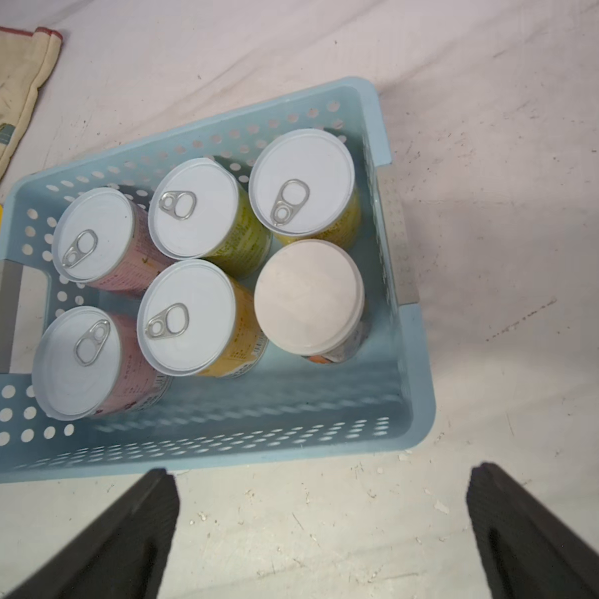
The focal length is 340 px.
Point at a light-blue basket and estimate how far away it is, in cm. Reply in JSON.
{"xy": [300, 408], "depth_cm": 25.8}
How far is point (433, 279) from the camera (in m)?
0.26
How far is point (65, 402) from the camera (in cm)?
23.8
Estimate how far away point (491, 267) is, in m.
0.25
